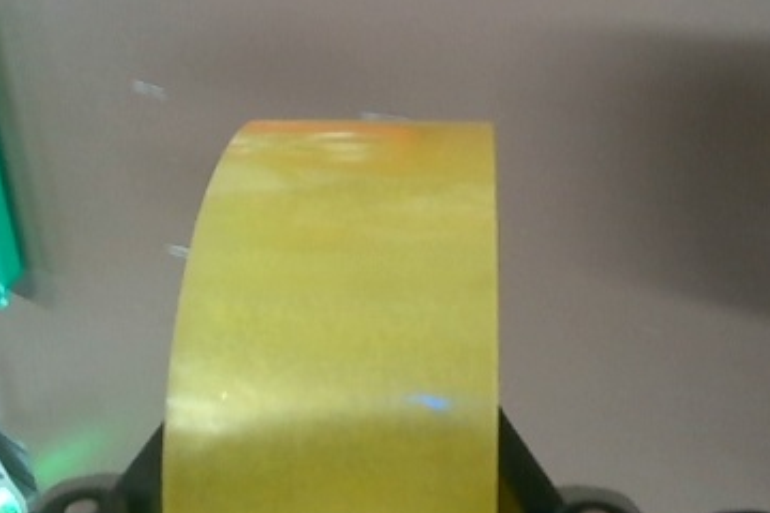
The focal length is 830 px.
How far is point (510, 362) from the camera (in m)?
0.46
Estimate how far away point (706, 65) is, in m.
0.34
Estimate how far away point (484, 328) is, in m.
0.14
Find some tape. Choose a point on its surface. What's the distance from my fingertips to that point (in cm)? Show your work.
Where the fingertips would meet: at (350, 439), depth ≈ 16.4 cm
Tape: at (330, 467), depth ≈ 13.2 cm
Forward = object depth - fingertip depth = 13.2 - 16.4 = -3.2 cm
Right of the fingertips ≈ -0.1 cm
Down from the fingertips ≈ -0.7 cm
Total distance = √(forward² + right² + down²) = √((-3.2)² + (-0.1)² + (-0.7)²) = 3.3 cm
